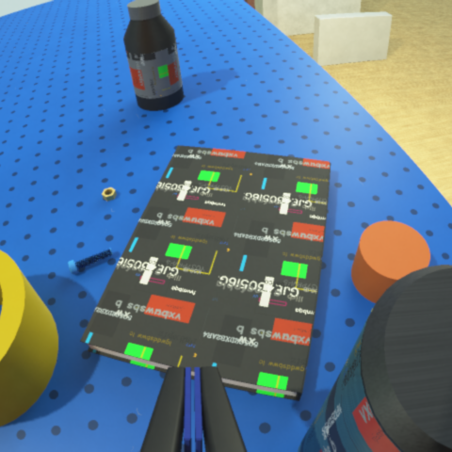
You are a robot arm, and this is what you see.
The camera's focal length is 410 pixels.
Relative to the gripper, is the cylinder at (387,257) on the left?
No
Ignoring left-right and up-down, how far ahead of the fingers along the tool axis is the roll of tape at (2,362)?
4.4 cm
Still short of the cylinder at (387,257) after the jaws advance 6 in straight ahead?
No
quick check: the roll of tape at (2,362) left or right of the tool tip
Left
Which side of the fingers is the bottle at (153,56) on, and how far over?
3.6 cm to the left
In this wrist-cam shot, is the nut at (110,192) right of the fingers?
No
